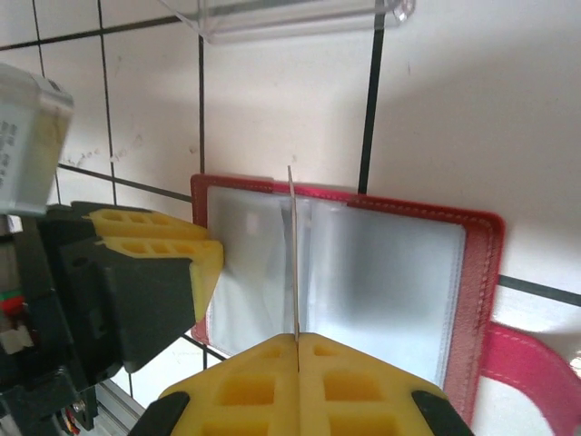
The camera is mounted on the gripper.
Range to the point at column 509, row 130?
11.5 centimetres or so.
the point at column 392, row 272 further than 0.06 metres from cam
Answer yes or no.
yes
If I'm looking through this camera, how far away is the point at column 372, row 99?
Its depth is about 14.0 centimetres.
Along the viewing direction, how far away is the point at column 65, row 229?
Approximately 15.5 centimetres.
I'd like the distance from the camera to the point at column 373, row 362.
The point at column 373, row 362 sits about 7.3 centimetres away.
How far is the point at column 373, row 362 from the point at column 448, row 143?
Roughly 8.7 centimetres in a straight line.
